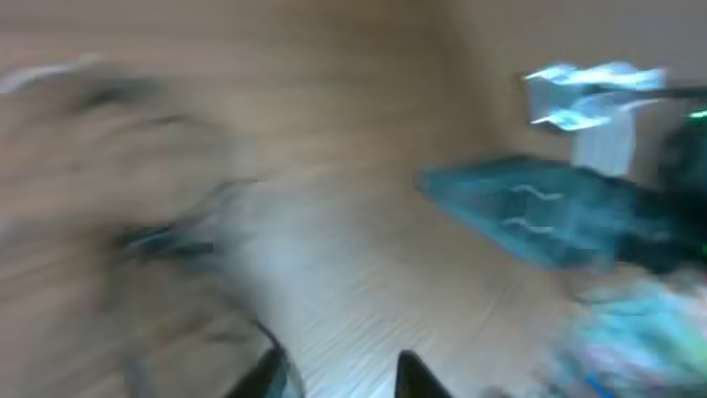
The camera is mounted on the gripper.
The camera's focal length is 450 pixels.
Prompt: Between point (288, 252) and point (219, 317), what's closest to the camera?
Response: Point (219, 317) is the nearer one.

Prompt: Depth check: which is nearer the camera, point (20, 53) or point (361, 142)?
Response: Point (20, 53) is closer to the camera.

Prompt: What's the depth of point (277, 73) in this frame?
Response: 48.6 cm.

